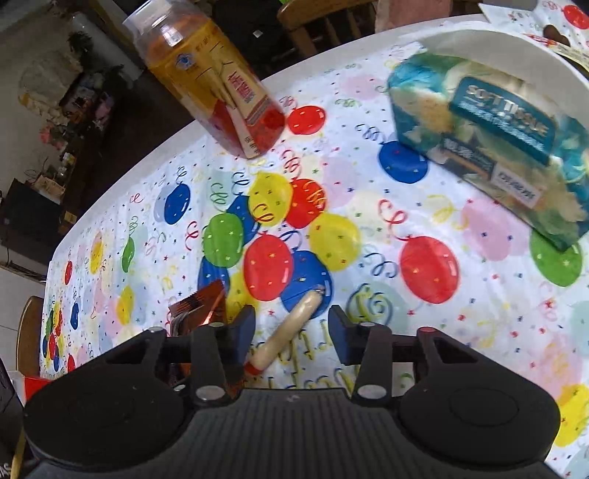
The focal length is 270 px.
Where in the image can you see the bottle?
[214,77]

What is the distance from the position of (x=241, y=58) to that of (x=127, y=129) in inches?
117.29

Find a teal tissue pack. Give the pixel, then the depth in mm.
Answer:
(490, 147), 119 mm

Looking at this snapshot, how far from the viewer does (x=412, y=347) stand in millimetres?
87

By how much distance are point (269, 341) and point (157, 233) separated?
191 millimetres

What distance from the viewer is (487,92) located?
10.4cm

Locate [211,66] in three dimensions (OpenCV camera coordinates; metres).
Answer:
(-0.061, -0.137, 0.172)

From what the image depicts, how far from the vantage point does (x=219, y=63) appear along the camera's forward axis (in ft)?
0.570

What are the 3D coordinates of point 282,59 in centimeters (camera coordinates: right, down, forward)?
(-5.2, -114.8, 142.4)

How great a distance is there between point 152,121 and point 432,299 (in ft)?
8.720

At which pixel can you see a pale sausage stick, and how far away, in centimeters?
(291, 328), 18.2 centimeters

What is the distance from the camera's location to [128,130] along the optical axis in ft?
7.753

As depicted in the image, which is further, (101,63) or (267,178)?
(101,63)

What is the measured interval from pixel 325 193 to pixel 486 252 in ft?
0.422

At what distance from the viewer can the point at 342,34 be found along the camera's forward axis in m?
0.487

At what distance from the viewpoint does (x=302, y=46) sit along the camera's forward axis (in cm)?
48.3

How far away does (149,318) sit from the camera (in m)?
0.250

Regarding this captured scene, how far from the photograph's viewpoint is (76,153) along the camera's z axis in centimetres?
207.4

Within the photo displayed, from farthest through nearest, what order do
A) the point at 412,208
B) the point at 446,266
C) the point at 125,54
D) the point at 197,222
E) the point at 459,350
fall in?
the point at 125,54, the point at 197,222, the point at 412,208, the point at 446,266, the point at 459,350

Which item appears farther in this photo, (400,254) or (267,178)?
(267,178)
